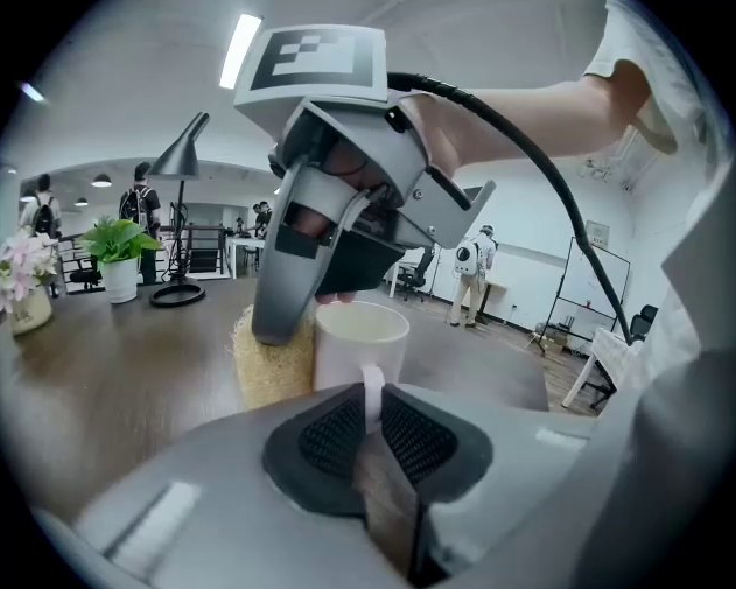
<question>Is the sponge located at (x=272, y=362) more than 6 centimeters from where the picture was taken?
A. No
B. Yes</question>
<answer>B. Yes</answer>
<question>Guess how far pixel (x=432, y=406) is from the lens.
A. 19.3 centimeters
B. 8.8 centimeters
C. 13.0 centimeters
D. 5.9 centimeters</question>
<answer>D. 5.9 centimeters</answer>
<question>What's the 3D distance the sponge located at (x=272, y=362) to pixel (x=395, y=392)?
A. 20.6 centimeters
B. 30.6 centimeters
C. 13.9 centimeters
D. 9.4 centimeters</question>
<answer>D. 9.4 centimeters</answer>
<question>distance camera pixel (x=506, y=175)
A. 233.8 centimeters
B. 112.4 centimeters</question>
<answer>A. 233.8 centimeters</answer>
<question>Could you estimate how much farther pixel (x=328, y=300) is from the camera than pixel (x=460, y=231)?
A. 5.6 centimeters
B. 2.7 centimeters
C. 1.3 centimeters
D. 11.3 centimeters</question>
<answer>B. 2.7 centimeters</answer>
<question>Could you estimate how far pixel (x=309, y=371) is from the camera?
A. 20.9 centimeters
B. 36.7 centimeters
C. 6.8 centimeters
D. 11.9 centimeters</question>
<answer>D. 11.9 centimeters</answer>
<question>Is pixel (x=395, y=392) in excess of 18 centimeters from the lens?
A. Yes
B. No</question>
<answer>B. No</answer>
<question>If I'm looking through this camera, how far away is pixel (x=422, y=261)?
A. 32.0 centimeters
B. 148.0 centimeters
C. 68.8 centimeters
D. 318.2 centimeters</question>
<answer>D. 318.2 centimeters</answer>
